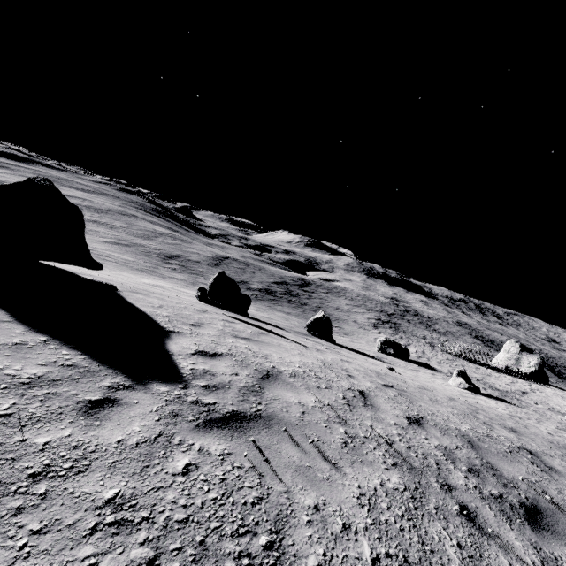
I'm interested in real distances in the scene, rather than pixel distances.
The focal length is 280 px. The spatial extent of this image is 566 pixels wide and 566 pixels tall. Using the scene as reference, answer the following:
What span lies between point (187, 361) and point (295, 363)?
112 inches

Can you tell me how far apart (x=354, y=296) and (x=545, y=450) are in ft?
199

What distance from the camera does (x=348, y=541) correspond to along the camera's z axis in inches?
88.0

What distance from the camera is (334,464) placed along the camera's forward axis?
124 inches

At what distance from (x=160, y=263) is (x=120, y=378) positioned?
36.5 meters

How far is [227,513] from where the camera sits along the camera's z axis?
6.81 feet

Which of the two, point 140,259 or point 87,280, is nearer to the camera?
point 87,280

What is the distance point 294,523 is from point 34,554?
164cm

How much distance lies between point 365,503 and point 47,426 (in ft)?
9.50

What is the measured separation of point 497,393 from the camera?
21766 mm

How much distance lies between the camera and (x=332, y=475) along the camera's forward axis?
9.67 feet

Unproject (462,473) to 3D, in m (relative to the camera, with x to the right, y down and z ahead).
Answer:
(2.60, 2.75, 4.09)

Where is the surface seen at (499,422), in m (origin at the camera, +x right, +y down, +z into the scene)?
(6.69, 4.31, 8.76)

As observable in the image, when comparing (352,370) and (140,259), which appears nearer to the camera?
(352,370)

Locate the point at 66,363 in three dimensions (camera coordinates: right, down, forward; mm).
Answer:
(-2485, 920, 3252)

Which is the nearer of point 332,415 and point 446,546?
point 446,546

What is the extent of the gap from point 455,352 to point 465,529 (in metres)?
48.7

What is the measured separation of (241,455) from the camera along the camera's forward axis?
2732 millimetres

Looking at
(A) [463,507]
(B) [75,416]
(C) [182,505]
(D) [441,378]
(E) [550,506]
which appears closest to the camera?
(C) [182,505]

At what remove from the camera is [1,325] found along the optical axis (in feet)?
11.6

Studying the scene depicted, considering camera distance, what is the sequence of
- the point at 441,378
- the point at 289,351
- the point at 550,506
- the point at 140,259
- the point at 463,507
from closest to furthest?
the point at 463,507, the point at 550,506, the point at 289,351, the point at 441,378, the point at 140,259

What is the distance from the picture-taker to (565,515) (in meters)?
4.03

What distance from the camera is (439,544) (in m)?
2.58
